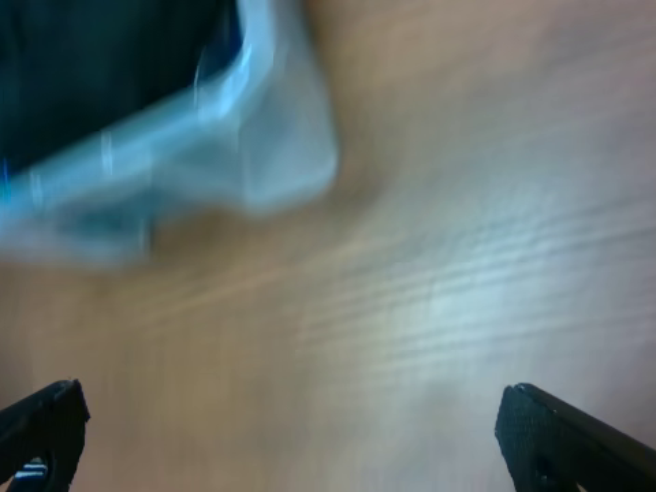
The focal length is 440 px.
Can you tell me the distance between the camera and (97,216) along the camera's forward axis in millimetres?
270

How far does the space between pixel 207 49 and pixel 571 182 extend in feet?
0.707

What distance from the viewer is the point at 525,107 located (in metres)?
0.267

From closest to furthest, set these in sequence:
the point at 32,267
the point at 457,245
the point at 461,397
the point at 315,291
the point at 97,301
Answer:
1. the point at 461,397
2. the point at 457,245
3. the point at 315,291
4. the point at 97,301
5. the point at 32,267

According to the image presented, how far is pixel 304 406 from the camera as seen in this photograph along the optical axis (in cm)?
27.3

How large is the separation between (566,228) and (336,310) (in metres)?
0.135

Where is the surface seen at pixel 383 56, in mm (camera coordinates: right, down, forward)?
(38, -132, 312)

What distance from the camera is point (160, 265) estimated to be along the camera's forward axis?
0.345 m

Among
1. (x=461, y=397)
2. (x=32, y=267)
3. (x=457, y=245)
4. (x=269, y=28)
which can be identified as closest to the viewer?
(x=269, y=28)

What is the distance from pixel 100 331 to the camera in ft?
1.159

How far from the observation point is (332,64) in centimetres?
32.7

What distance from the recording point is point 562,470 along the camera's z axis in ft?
0.260

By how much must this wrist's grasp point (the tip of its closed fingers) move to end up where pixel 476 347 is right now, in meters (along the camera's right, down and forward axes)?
(0.087, 0.020, 0.151)

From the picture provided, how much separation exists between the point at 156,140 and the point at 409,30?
0.205 meters

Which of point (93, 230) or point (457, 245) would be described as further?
point (93, 230)

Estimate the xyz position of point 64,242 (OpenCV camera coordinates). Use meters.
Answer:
(-0.182, -0.002, 0.292)

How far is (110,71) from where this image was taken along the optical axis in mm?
213

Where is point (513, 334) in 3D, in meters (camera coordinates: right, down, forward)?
(0.096, 0.046, 0.241)

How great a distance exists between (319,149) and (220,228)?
3.95 inches

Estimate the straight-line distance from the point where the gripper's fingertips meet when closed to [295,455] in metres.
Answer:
0.197

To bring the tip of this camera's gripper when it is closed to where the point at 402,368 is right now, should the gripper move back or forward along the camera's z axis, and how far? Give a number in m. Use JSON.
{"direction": "forward", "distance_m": 0.163}

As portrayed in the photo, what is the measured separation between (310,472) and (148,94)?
9.18 inches

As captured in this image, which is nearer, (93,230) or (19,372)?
(93,230)

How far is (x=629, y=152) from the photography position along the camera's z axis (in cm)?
24.1

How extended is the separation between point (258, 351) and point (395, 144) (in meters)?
0.164

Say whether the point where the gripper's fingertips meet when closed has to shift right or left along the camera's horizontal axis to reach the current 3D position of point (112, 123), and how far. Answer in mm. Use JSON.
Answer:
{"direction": "left", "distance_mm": 106}

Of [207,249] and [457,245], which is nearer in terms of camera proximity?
[457,245]
